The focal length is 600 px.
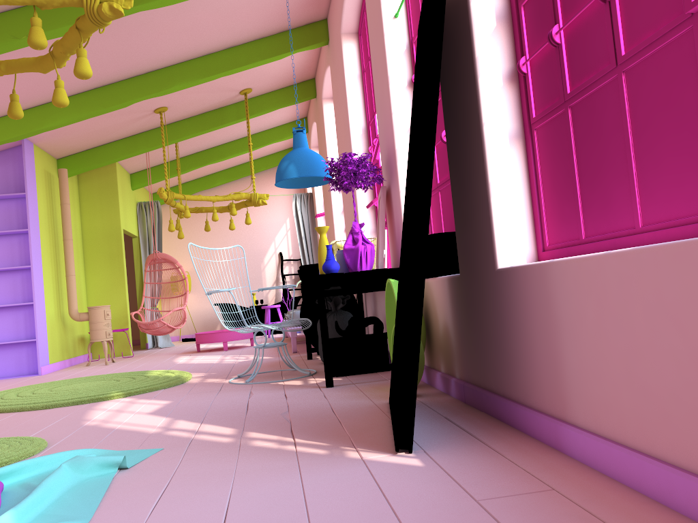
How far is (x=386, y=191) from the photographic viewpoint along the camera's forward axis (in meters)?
4.95

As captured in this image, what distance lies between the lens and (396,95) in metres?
4.57

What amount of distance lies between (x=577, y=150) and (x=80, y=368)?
25.2 ft

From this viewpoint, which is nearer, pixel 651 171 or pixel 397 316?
pixel 651 171

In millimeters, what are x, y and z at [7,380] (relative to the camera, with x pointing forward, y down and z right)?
(7445, 1379, -4210)

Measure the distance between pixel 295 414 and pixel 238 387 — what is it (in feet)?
4.76

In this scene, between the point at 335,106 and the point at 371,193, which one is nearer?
the point at 371,193

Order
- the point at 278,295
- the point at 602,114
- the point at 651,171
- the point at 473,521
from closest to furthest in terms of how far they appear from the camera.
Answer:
1. the point at 473,521
2. the point at 651,171
3. the point at 602,114
4. the point at 278,295

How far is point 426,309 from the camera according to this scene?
4036 millimetres

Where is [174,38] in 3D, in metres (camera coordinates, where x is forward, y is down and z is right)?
(6.66, -2.54, -1.93)

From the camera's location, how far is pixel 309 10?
7190 millimetres

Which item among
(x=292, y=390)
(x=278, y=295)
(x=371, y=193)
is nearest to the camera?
(x=292, y=390)

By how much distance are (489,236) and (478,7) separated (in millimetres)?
1061

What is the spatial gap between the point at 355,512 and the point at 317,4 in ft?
21.5

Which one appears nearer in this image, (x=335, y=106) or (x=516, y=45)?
(x=516, y=45)

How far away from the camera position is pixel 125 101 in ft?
23.6

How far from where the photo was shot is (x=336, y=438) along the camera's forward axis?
277 centimetres

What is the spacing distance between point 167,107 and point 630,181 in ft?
25.1

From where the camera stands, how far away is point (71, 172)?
9021mm

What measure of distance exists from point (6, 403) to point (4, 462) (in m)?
2.17

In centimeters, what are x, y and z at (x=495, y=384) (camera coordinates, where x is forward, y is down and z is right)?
(288, 55, 70)

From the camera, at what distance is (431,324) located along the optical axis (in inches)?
155

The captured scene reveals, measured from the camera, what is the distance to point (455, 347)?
3464 millimetres
